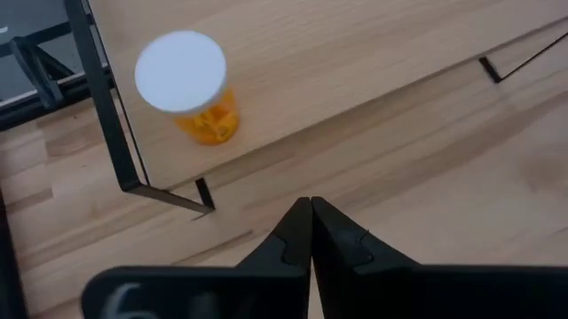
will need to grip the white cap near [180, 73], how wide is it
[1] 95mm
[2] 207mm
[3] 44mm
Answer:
3
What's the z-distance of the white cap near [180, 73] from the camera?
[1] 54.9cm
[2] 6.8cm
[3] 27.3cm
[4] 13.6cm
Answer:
4
